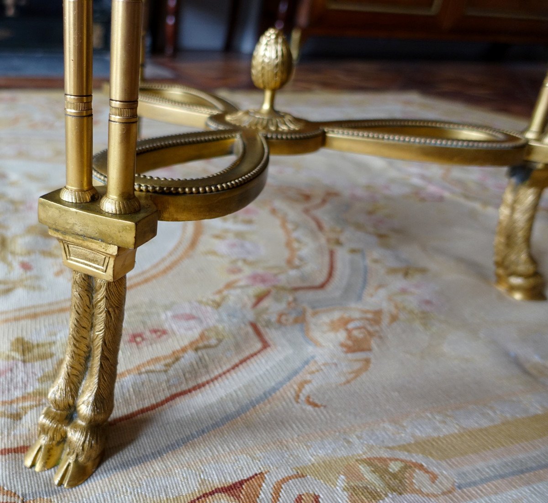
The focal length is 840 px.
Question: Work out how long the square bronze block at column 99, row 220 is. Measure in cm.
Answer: Somewhere around 7.1cm.

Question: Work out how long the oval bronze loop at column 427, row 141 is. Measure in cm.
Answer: Somewhere around 17.1cm.

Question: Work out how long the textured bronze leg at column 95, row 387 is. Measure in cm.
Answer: Somewhere around 13.6cm.

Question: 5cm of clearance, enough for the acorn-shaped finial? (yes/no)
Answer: yes

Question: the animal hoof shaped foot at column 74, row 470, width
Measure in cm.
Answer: Just about 2.0cm.

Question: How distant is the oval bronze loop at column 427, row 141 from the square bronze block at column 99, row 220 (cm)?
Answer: That's roughly 32.6cm.

